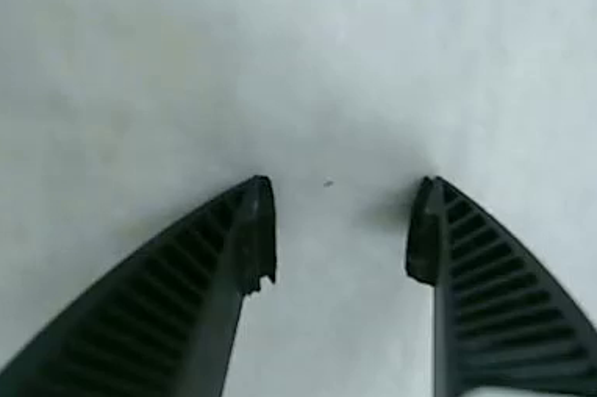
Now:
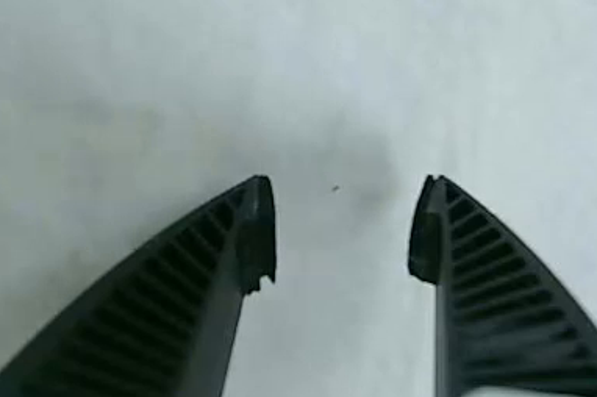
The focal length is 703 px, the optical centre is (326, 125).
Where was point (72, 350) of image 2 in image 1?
on the gripper
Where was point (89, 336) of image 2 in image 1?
on the gripper
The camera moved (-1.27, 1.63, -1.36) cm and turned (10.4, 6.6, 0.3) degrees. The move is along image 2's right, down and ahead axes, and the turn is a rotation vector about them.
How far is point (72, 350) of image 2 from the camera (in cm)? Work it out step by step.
In image 1: it moves with the camera, so can't triangulate
Estimated depth ≈ 8.6 cm
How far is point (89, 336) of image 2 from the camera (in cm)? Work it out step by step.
In image 1: it moves with the camera, so can't triangulate
Estimated depth ≈ 8.8 cm
